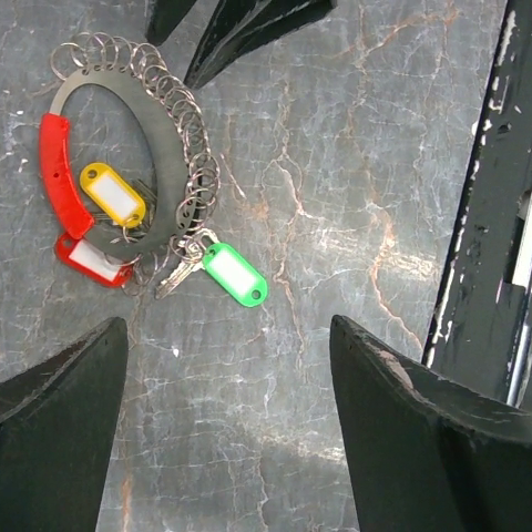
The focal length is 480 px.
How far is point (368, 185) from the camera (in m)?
0.328
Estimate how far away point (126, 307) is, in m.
0.297
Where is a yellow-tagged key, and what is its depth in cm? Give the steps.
Position in the image: (119, 200)
Edge pixels: (84, 167), (141, 222)
Size in pixels = sqrt((141 - 84)^2 + (222 - 167)^2) = 79 px
Physical size ≈ 4.9 cm
Distance = focal length * physical size / size in pixels = 480 * 4.9 / 79 = 29.8 cm
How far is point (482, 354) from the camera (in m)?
0.326
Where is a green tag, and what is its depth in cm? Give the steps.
Position in the image: (226, 265)
Edge pixels: (208, 247), (262, 301)
Size in pixels = sqrt((262 - 208)^2 + (301 - 247)^2) = 76 px
Physical size ≈ 4.9 cm
Distance = focal length * physical size / size in pixels = 480 * 4.9 / 76 = 30.9 cm
